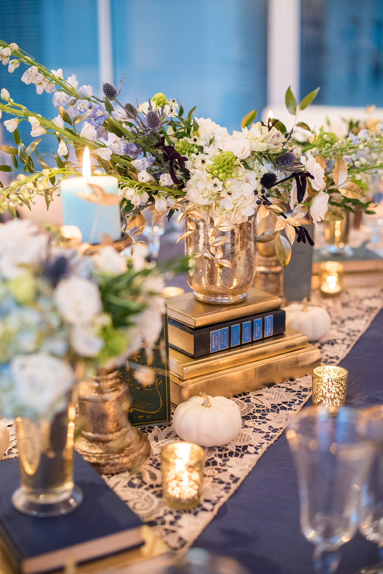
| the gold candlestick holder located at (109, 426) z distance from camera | 106.5 cm |
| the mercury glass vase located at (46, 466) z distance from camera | 94.7 cm |
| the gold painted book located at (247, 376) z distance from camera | 130.2 cm |
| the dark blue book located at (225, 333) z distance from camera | 130.1 cm |
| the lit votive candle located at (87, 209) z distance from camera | 103.3 cm |
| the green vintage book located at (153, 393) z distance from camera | 119.8 cm |
